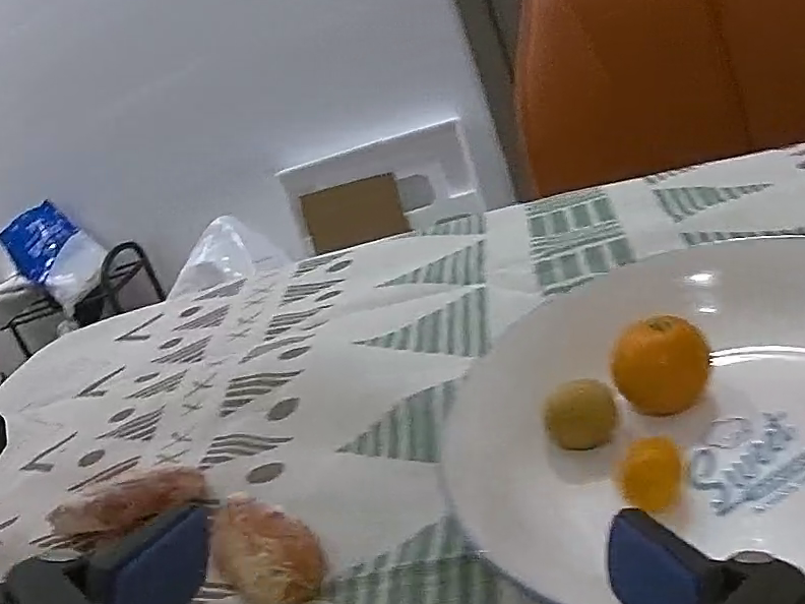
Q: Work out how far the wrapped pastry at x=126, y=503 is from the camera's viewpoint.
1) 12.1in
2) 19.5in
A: 1
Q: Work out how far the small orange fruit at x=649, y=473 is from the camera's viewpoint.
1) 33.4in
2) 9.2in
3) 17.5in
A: 2
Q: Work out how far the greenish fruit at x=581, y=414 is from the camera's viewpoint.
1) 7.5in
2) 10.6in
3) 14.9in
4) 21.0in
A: 2
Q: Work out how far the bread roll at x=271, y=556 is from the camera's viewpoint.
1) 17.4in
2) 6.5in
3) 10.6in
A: 3
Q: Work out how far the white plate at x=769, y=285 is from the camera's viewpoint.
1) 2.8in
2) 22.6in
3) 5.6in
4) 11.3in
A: 4
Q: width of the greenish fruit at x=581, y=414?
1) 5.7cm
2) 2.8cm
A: 2
